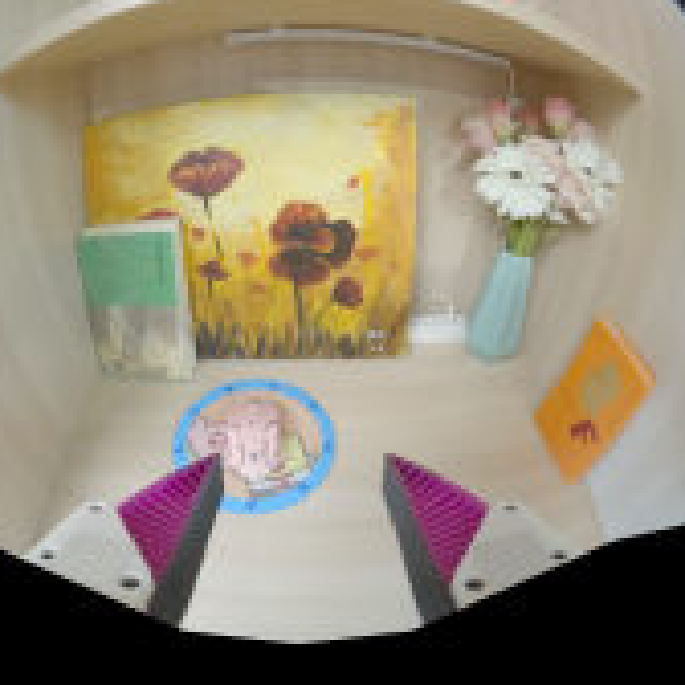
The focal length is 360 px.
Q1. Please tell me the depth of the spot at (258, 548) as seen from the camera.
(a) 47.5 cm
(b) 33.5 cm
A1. b

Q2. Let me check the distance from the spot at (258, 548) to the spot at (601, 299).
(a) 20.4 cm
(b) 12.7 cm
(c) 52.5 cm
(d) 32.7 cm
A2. c

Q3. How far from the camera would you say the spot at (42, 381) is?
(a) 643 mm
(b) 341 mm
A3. b

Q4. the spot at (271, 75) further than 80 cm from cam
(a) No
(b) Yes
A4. a

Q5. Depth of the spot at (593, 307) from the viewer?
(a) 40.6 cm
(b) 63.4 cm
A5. a

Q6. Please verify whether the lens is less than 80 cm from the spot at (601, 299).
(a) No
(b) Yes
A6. b

